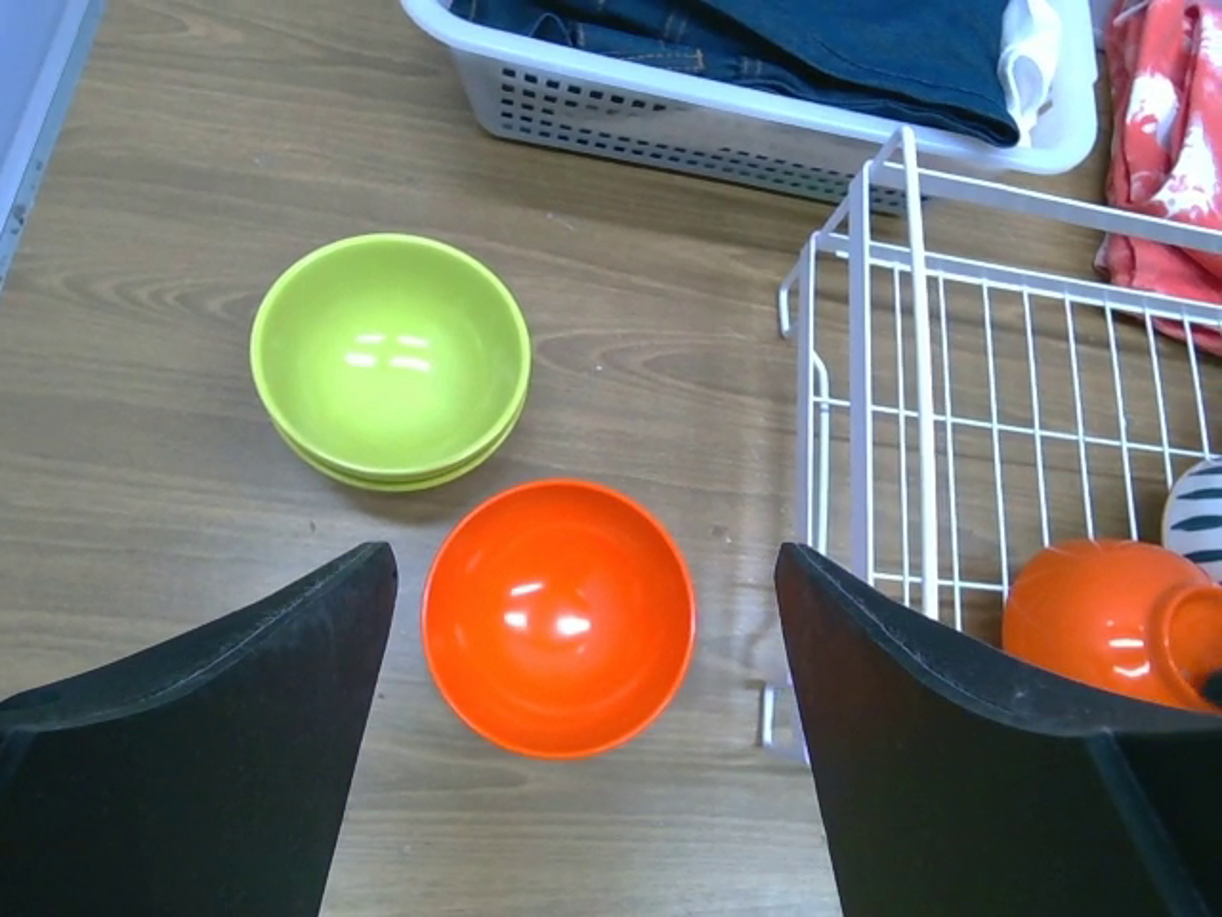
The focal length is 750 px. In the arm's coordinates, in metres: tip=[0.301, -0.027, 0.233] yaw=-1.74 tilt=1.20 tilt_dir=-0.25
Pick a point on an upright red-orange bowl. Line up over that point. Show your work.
Upright red-orange bowl: pixel (558, 616)
Where the gripper would land: (515, 644)
Error right in the picture: about 0.018 m
Error up in the picture: about 0.012 m
Picture right, in the arm's axes = (cos(yaw), sin(yaw)) = (cos(-1.74), sin(-1.74)) = (-0.168, -0.986)
Picture up, in the arm's axes = (-sin(yaw), cos(yaw)) = (0.986, -0.168)
Move = error right * picture right + error up * picture up = 0.018 * (-0.168, -0.986) + 0.012 * (0.986, -0.168) = (0.009, -0.020) m
New position = tip + move = (0.301, -0.027) + (0.009, -0.020) = (0.310, -0.047) m
Length of the move = sqrt(0.009^2 + (-0.020)^2) = 0.022 m
Lined up to begin with (within 0.02 m)? 0.022 >= 0.02, so no
